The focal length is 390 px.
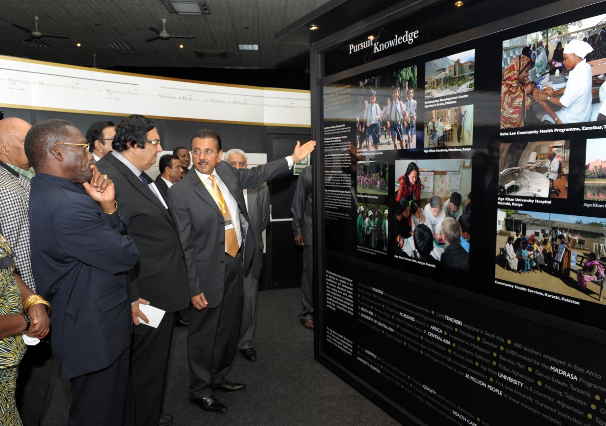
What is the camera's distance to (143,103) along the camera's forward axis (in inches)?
188

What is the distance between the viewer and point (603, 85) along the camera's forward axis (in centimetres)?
146

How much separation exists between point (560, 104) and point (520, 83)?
0.68 ft

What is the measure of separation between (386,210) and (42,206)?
6.05ft

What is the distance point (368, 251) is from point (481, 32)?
4.75 ft

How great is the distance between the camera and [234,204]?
2.88m

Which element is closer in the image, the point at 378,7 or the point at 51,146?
the point at 51,146

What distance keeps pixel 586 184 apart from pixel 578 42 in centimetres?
55

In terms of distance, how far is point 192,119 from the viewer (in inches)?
200

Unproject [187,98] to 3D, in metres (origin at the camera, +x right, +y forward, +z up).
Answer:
(-1.48, 5.02, 1.47)

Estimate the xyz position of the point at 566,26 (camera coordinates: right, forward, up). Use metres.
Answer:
(1.05, 1.55, 0.74)

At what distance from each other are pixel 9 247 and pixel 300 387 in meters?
2.16

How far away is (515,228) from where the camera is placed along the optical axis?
175cm

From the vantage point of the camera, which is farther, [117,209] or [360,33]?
[360,33]

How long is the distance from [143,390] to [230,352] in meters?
0.77

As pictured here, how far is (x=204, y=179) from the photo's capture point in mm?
2742

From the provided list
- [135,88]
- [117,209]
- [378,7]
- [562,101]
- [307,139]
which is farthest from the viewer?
[307,139]

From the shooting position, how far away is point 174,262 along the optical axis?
7.47ft

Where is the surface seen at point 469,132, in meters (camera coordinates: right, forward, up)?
(0.82, 1.93, 0.40)

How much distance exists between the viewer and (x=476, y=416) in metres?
2.00

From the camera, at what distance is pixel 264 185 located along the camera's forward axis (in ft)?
12.8

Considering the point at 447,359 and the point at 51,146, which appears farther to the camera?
the point at 447,359

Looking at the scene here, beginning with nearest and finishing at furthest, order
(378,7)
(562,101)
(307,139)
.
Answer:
(562,101)
(378,7)
(307,139)
